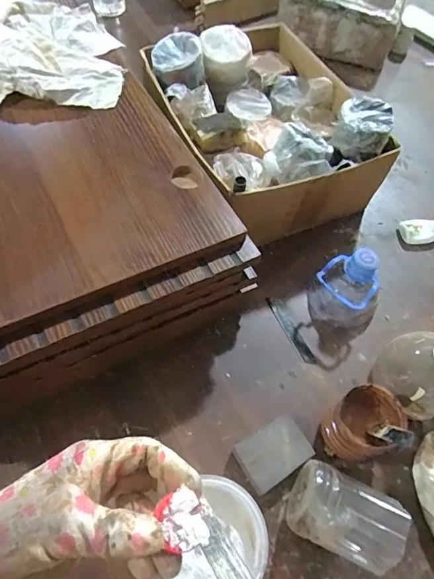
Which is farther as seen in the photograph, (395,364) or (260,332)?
(260,332)

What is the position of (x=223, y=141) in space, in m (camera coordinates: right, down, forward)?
(0.009, -0.189, 0.549)

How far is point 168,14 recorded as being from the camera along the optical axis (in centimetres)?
87.5

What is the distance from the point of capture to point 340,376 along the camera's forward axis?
0.511 metres

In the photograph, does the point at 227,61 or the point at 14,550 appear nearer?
the point at 14,550

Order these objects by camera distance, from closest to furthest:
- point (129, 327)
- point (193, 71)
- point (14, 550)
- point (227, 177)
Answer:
point (14, 550) → point (129, 327) → point (227, 177) → point (193, 71)

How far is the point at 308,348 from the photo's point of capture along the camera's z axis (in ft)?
1.725

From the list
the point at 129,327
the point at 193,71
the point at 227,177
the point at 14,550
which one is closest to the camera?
the point at 14,550

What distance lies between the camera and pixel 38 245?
1.323ft

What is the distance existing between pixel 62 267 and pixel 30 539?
8.70 inches

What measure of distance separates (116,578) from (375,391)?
0.301 meters

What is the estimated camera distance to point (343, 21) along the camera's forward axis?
763 millimetres

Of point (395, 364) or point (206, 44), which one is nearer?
point (395, 364)

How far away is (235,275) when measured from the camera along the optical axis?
435 mm

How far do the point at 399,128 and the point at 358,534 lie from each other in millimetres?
635

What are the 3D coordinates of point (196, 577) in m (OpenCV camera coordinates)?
(-0.016, 0.224, 0.334)

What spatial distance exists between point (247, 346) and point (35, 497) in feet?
1.020

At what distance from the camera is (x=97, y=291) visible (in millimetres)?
378

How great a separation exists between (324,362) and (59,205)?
0.348 m

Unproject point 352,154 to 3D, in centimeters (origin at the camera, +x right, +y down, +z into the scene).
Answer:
(16.8, -16.6, 52.9)

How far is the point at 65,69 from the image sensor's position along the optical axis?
52.0 cm

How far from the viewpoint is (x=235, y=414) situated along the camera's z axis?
0.474 metres

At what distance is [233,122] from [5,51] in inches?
11.13
